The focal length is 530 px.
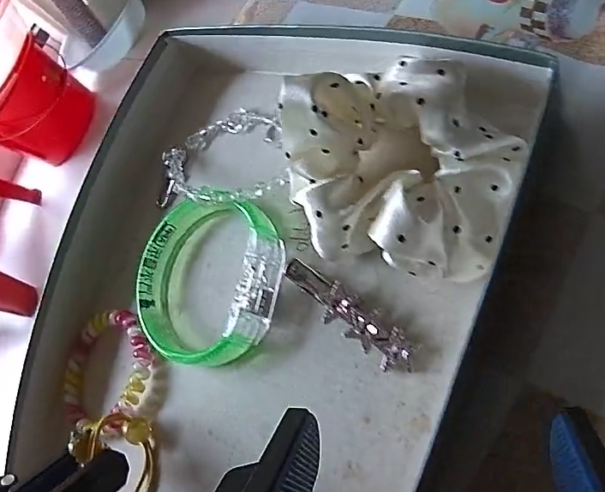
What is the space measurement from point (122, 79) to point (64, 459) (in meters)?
1.421

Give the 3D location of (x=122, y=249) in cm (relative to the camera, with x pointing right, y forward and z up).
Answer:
(-10.0, 28.0, -0.1)

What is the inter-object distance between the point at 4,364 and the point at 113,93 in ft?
2.724

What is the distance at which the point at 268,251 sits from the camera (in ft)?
0.709

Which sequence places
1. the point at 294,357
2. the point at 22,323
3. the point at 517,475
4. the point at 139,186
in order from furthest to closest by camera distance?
the point at 22,323 → the point at 139,186 → the point at 294,357 → the point at 517,475

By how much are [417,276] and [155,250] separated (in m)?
0.128

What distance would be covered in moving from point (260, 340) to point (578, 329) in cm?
12.5

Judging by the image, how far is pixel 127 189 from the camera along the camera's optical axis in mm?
282

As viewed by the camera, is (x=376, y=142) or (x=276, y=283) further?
(x=276, y=283)

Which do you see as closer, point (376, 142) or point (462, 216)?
point (462, 216)

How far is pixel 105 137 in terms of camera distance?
0.265 metres

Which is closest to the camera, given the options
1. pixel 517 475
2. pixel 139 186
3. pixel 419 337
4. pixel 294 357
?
pixel 517 475

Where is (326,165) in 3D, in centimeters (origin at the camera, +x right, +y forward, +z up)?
(0.8, 19.1, 2.9)

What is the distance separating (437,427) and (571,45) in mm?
168

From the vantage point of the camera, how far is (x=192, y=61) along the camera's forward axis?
0.934ft

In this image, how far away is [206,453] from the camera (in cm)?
21.6

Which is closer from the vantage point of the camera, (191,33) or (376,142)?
(376,142)

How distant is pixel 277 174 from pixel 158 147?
9.1cm

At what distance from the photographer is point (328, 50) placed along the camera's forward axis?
0.224 metres

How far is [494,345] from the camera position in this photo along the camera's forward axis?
175 millimetres

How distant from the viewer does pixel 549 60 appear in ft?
0.523

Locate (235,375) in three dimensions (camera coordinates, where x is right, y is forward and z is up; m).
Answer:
(-0.030, 0.219, -0.053)

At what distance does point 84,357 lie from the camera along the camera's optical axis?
0.272m
